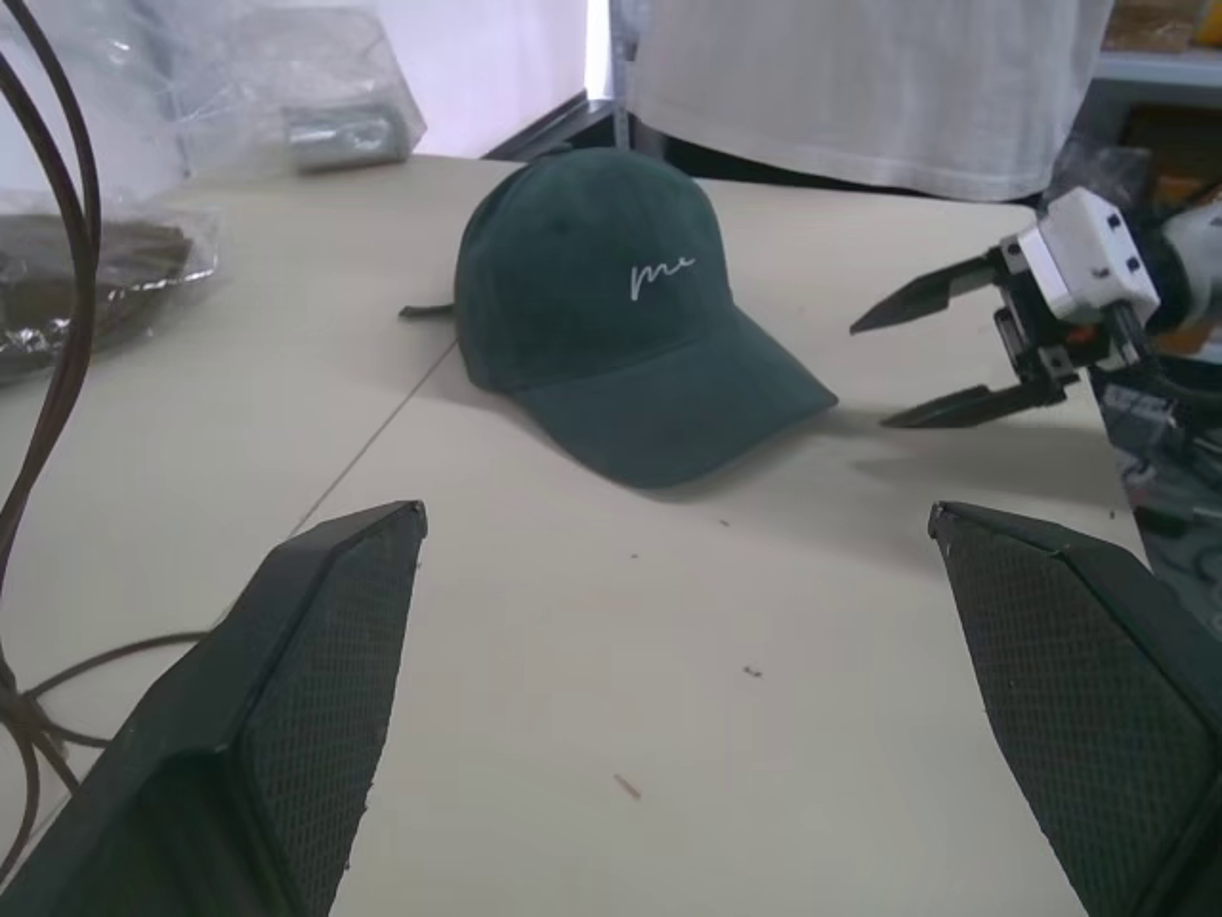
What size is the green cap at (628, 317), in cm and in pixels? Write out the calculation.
True size ≈ 15.1 cm
Opposite edges: (506, 396), (724, 256)
Size in the image = sqrt((724 - 506)^2 + (396 - 256)^2) = 259 px
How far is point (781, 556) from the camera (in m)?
0.337
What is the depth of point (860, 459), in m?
0.391
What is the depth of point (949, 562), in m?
0.095
